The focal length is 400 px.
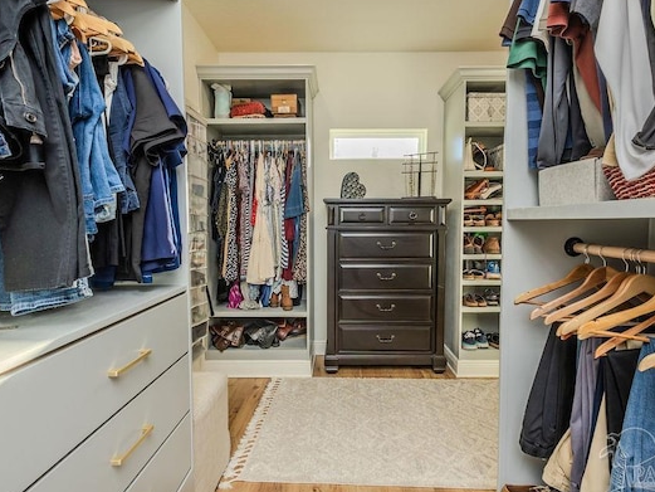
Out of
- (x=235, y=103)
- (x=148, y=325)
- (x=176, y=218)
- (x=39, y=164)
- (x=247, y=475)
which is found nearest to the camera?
(x=39, y=164)

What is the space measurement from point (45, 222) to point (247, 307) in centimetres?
208

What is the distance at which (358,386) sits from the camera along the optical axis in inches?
103

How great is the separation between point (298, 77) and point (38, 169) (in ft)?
6.93

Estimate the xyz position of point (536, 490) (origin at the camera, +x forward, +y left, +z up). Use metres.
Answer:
(1.33, -0.71, -0.82)

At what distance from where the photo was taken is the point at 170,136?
113cm

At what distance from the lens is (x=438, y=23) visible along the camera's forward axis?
8.84ft

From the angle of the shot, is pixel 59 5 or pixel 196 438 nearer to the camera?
pixel 59 5

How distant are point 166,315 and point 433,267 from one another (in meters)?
1.97

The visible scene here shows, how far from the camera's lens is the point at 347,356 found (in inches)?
112

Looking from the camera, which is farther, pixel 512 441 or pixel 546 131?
pixel 512 441

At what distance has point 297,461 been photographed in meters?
1.84

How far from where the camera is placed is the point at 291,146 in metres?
2.80

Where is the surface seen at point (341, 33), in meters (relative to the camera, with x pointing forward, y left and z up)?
(2.85, -0.10, 1.52)

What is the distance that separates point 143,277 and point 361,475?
1.26 metres

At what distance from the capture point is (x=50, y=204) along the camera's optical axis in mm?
831

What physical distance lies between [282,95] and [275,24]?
470mm

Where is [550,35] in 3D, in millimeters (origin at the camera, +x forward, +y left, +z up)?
(1079, -614, 579)

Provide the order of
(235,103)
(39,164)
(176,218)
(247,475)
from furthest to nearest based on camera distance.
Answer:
(235,103), (247,475), (176,218), (39,164)

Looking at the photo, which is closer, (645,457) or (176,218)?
(645,457)

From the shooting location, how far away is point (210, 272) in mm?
2910

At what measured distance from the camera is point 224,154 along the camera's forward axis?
9.16 ft

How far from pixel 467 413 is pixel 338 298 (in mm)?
1080
